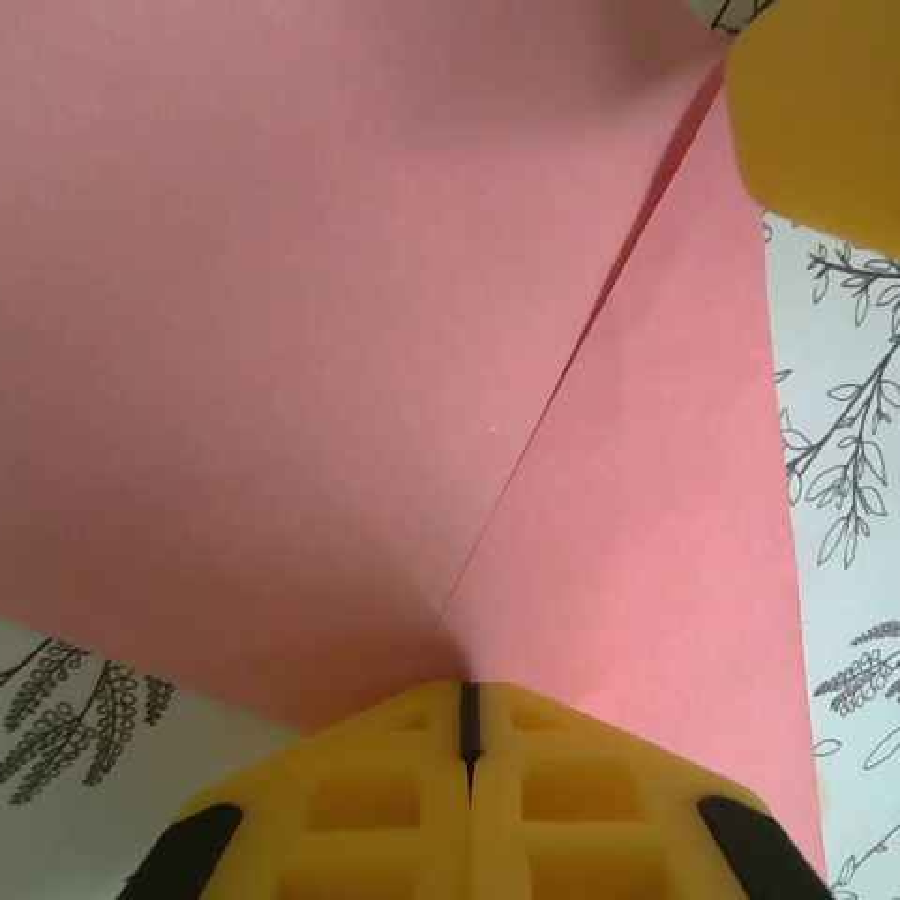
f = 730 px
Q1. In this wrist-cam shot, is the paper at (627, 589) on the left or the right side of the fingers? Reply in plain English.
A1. In the photo, the paper at (627, 589) is found to the right of the gripper.

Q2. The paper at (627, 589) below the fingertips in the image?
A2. No.

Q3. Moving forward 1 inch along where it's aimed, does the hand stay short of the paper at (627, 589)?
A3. No

